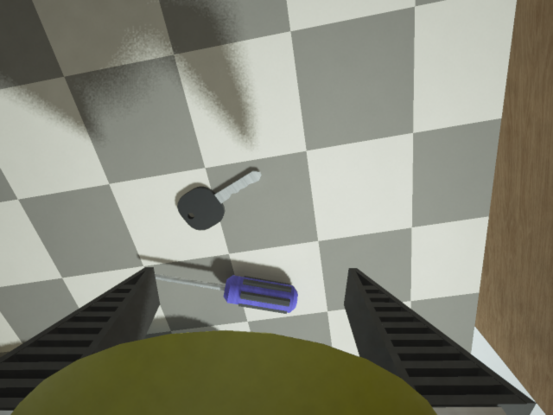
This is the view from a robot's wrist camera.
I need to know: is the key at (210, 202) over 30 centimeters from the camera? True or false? false
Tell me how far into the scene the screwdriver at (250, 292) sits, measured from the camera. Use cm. 17.2
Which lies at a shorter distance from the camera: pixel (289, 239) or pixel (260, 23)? pixel (260, 23)
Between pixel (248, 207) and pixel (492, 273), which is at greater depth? pixel (492, 273)
